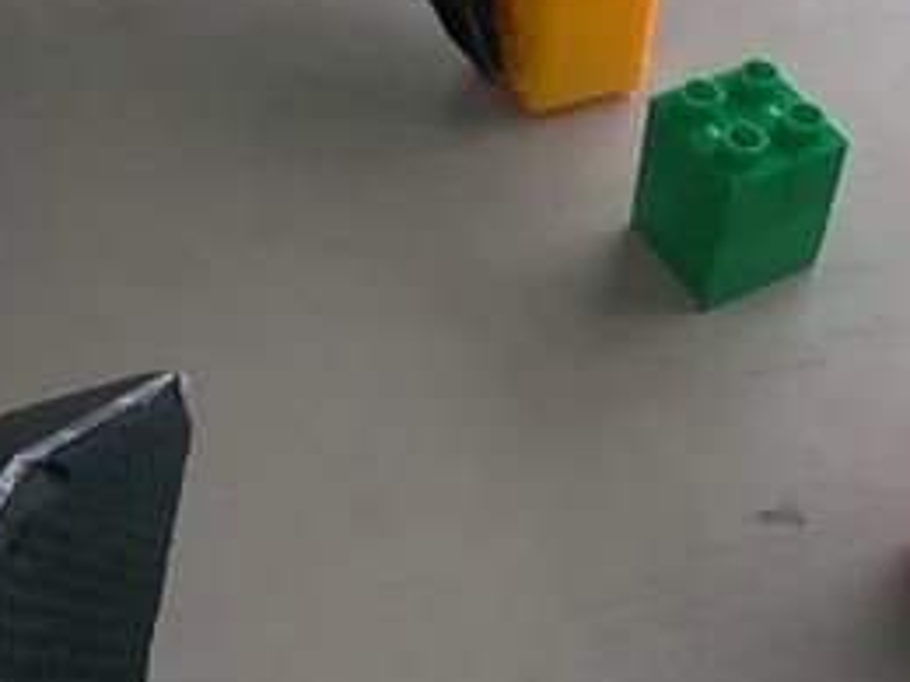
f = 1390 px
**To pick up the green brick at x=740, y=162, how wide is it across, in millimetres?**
The green brick at x=740, y=162: about 49 mm.

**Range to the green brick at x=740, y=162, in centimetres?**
I'd estimate 26.4 cm.

